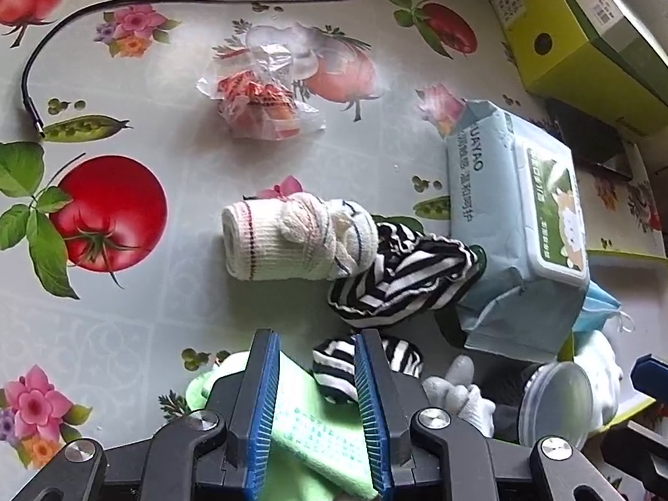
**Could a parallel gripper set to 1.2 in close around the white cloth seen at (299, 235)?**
no

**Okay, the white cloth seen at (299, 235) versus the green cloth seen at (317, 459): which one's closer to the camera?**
The nearer one is the green cloth.

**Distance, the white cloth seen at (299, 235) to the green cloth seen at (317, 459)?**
Somewhere around 0.102 m.

